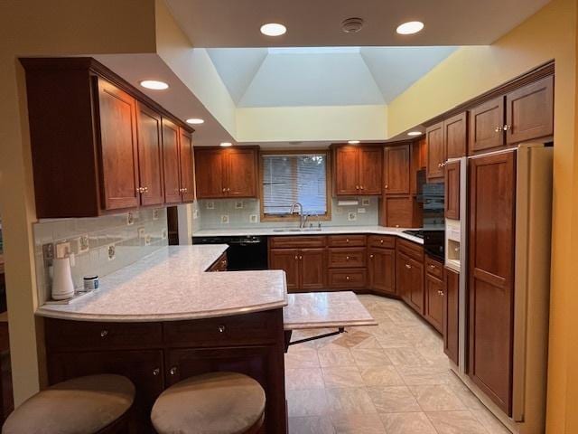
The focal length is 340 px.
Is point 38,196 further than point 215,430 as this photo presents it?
Yes

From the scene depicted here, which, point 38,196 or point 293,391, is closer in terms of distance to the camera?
point 38,196

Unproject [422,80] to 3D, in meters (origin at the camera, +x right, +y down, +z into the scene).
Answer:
(1.37, -1.40, 3.48)

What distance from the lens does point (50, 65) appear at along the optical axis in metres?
1.65

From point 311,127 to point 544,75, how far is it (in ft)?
9.51

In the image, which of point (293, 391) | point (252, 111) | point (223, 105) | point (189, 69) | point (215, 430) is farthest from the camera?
point (252, 111)

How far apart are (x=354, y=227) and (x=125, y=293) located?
383cm

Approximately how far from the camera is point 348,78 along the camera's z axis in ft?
13.9

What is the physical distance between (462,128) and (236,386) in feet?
8.50

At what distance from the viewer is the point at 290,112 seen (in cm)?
454

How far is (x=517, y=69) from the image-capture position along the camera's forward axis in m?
2.06

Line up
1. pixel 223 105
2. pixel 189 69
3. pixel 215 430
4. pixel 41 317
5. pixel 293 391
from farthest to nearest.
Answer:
1. pixel 223 105
2. pixel 293 391
3. pixel 189 69
4. pixel 41 317
5. pixel 215 430

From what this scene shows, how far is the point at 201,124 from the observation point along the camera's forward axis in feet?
10.8

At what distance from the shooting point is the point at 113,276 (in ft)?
7.75

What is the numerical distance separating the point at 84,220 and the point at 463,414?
8.98ft

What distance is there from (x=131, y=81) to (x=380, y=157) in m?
3.70

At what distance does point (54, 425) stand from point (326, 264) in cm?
372

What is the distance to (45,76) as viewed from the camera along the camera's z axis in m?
1.67

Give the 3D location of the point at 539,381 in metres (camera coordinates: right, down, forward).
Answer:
(1.41, 0.92, 1.90)

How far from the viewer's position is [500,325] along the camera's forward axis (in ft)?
6.68

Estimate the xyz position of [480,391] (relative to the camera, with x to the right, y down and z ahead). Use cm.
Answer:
(131, 120, 233)

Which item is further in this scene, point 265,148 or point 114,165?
point 265,148

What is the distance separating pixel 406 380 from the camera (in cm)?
264
